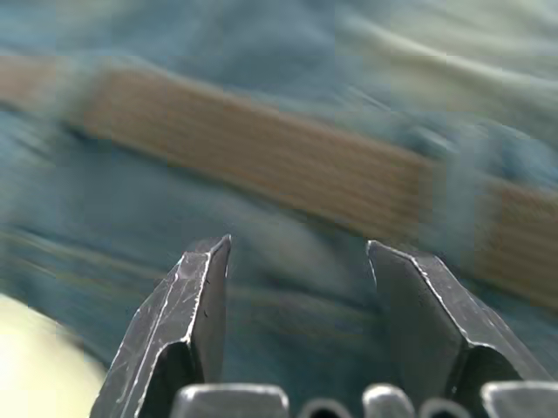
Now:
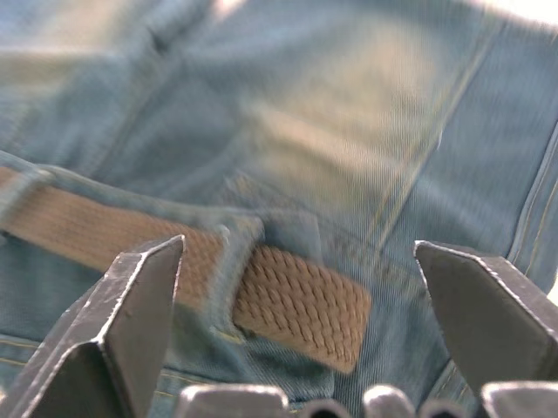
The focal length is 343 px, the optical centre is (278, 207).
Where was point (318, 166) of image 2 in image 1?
[452, 89]
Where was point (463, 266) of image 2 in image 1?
on the gripper
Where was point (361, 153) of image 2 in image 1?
[500, 79]
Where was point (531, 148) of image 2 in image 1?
out of view
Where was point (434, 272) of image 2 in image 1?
on the gripper
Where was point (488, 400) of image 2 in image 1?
on the gripper
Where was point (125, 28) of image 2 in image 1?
out of view
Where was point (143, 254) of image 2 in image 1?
on the gripper
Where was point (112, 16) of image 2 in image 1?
out of view
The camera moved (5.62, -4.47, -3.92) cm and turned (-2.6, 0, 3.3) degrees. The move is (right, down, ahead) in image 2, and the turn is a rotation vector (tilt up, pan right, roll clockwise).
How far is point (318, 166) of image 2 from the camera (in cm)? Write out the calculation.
Match in image 1: (452, 89)
Lens distortion: small
Corrected for the turn = (452, 89) rotated by (2.6, 0, -3.3) degrees = (447, 61)
Parallax in x = 447 - 318 = 129 px
Pixels from centre = 447 - 278 = 169 px
Depth = (focal length * move right - pixels from centre * move ahead) / parallax = (343 * 5.62 - 169 * (-3.92)) / 129 = (1927.66 - (-662.48)) / 129 = 2590.14 / 129 = 20.1 cm
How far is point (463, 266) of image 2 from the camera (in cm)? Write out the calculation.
Match in image 1: it moves with the camera, so can't triangulate
Estimated depth ≈ 8.1 cm
